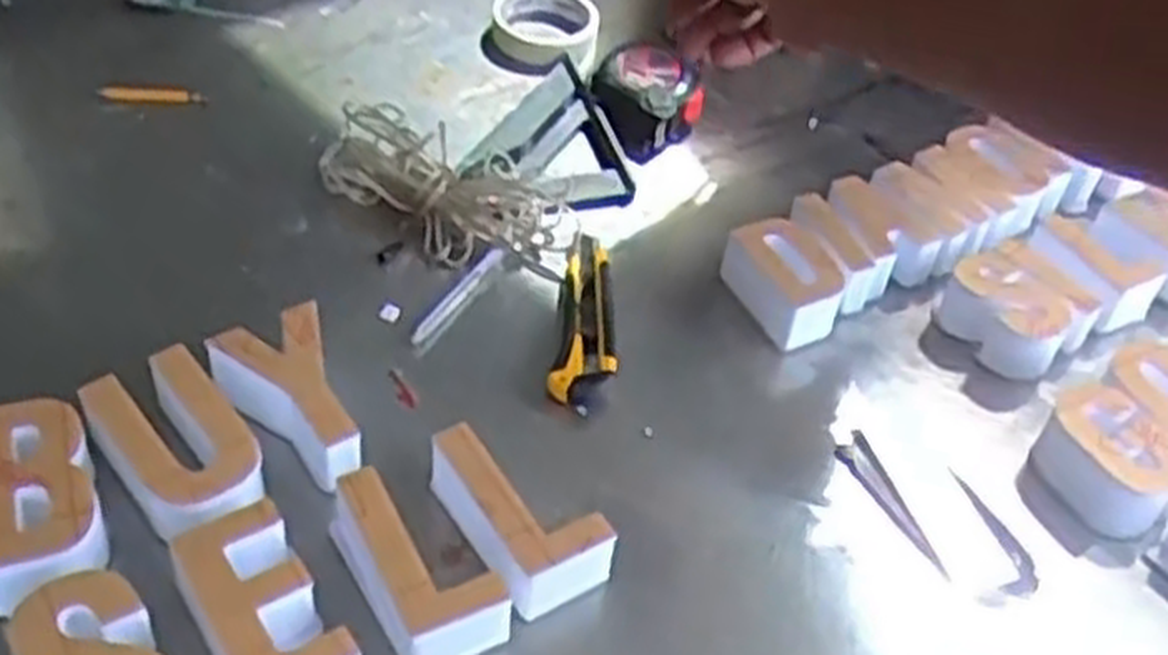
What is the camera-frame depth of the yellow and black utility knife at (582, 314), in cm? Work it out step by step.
Edge pixels: (598, 241), (574, 409)
Real span across the line of sight: about 11.5 cm
Apparent span = sqrt((598 - 574)^2 + (409 - 241)^2) = 170 px
Focal length: about 1230 px
Distance from the camera = focal length * real span / apparent span = 1230 * 11.5 / 170 = 83.2 cm
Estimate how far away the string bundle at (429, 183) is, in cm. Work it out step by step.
Edge pixels: (321, 153), (562, 280)
Real span across the line of sight: about 19.4 cm
Apparent span = sqrt((562 - 321)^2 + (280 - 153)^2) = 272 px
Distance from the camera = focal length * real span / apparent span = 1230 * 19.4 / 272 = 87.7 cm
